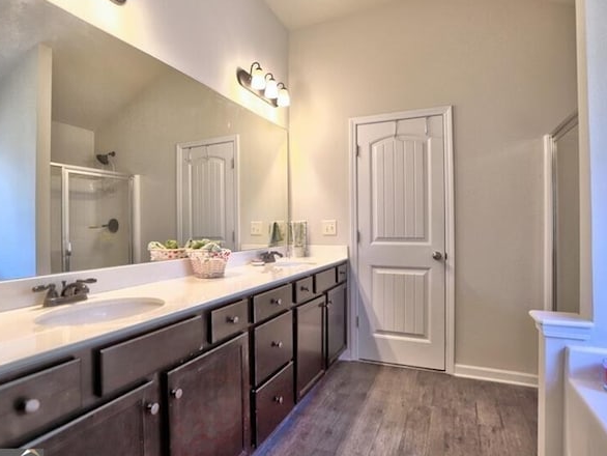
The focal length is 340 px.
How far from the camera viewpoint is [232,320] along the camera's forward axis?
136cm

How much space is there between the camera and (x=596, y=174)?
1.32 m

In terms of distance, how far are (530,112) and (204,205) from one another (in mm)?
2253

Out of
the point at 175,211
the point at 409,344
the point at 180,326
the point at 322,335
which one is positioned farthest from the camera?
the point at 409,344

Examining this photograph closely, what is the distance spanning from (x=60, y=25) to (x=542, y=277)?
2.94 metres

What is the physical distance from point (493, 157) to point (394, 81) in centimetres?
94

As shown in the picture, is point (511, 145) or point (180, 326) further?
point (511, 145)

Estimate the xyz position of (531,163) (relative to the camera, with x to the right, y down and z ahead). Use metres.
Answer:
(1.55, -0.44, 2.34)

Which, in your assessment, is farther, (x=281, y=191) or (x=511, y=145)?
(x=281, y=191)

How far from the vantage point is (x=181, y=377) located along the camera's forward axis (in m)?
1.11

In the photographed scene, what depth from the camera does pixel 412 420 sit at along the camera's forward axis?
1.94 m

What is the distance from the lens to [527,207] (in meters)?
2.36

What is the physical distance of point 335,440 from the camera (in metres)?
1.75

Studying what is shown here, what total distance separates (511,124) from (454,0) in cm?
103

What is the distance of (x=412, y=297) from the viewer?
8.63ft

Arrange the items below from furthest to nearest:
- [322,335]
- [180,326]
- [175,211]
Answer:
[322,335], [175,211], [180,326]

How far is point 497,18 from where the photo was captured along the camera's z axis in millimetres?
2411

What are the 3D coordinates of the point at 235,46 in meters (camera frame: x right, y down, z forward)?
(-0.47, -1.25, 2.33)

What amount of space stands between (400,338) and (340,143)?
1628mm

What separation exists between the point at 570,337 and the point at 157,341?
1517 mm

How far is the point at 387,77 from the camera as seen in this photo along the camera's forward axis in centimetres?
271

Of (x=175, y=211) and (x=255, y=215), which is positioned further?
(x=255, y=215)

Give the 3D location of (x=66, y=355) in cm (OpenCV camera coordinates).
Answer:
(-55, 30, 80)
